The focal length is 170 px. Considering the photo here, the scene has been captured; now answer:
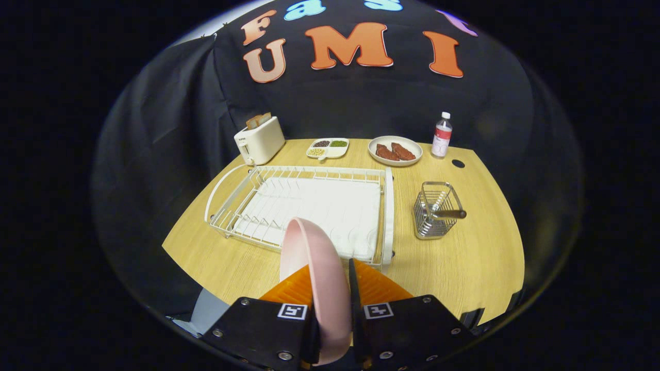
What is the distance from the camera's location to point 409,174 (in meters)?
0.478

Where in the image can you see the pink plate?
(314, 268)

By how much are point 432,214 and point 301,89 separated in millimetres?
762

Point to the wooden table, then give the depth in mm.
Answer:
[464, 257], 248 mm

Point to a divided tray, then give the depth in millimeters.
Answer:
(328,148), 636 millimeters

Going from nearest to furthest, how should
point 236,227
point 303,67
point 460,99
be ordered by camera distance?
point 236,227
point 460,99
point 303,67

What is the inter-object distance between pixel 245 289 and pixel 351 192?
0.372 m

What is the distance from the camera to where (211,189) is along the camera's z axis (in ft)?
1.739

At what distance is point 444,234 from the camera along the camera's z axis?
277 mm

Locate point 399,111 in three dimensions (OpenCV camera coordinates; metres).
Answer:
(0.268, -0.380, 0.581)

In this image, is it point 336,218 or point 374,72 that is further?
point 374,72

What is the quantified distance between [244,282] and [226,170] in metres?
0.570

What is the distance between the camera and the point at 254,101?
28.92 inches

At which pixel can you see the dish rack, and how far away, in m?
(304, 206), 0.421 m

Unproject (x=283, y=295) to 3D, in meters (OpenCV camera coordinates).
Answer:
(-0.030, 0.071, 0.079)

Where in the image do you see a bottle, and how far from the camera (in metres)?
[442, 135], 0.452 metres

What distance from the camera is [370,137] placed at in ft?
2.380

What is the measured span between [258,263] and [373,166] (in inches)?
17.92

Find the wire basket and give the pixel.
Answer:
(435,210)

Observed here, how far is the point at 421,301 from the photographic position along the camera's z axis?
0.061 metres

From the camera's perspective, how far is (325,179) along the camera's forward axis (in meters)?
0.485

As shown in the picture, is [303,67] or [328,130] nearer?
[303,67]

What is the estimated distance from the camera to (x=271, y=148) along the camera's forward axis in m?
0.628
